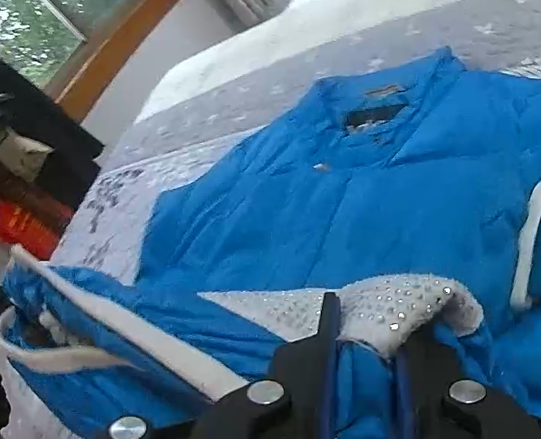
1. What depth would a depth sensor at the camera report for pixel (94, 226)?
78.6 centimetres
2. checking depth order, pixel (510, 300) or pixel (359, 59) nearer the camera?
pixel (510, 300)
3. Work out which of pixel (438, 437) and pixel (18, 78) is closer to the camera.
pixel (438, 437)
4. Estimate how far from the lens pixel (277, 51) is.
69.1 centimetres
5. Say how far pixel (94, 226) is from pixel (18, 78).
80.9 centimetres
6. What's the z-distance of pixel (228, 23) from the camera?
223.8 centimetres
